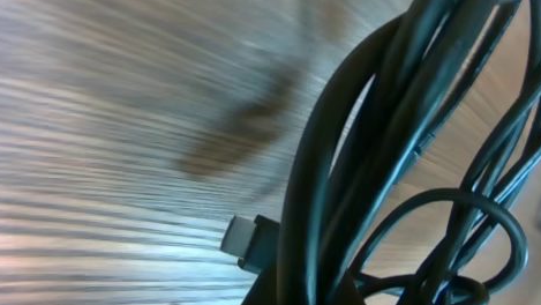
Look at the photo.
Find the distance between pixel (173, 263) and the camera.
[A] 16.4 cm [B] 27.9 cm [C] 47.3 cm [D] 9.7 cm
A
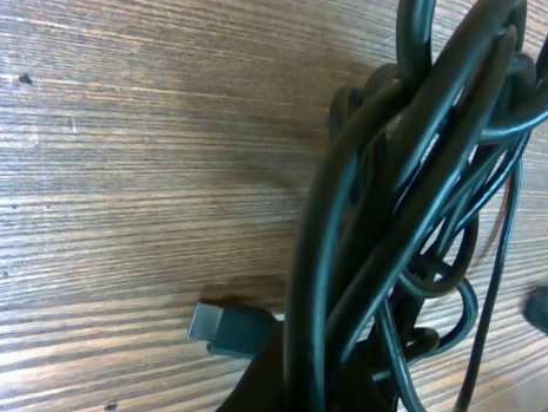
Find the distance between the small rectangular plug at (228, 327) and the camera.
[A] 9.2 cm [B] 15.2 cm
B
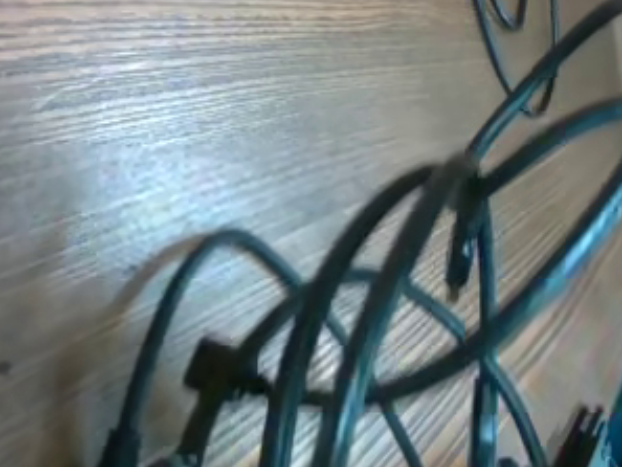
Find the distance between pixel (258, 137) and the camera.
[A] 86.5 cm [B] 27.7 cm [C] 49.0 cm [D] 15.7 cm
B
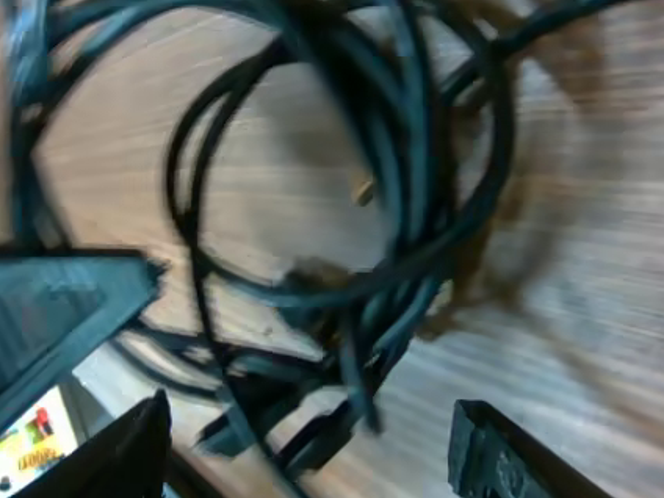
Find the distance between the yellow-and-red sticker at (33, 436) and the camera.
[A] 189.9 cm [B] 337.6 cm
A
